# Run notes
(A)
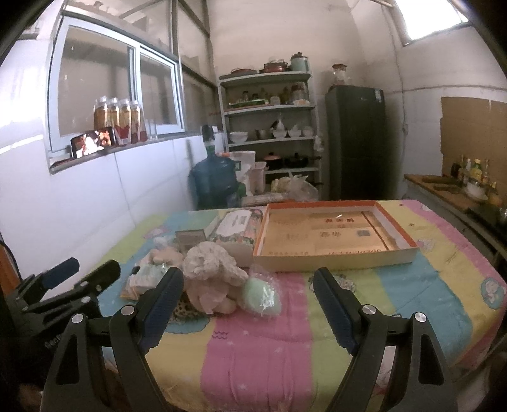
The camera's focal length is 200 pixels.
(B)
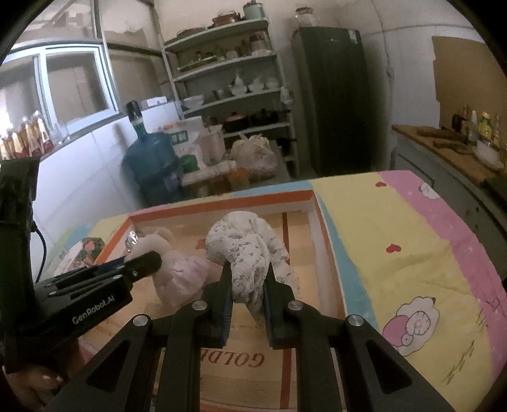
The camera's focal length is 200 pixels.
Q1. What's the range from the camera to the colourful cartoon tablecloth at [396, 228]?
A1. 7.3 inches

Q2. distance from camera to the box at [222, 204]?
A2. 10.2 inches

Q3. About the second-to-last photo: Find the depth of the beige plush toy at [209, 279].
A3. 9.5 inches

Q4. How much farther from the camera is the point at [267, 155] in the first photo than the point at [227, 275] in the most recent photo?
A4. 81.8 inches

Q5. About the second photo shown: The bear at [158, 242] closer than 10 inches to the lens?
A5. Yes

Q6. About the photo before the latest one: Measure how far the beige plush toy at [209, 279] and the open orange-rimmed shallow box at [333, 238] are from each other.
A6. 10.3 inches

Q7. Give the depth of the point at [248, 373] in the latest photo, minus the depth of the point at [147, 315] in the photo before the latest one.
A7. 1.7 inches

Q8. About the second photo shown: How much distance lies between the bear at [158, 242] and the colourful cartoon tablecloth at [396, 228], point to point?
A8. 10.5 inches

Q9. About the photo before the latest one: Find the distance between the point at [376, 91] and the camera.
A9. 52.0 inches

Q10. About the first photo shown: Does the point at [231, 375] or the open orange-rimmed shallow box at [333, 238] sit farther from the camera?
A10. The open orange-rimmed shallow box at [333, 238]

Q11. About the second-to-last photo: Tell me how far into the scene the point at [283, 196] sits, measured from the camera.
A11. 44.9 inches

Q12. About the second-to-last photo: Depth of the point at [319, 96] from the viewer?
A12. 75.6 inches

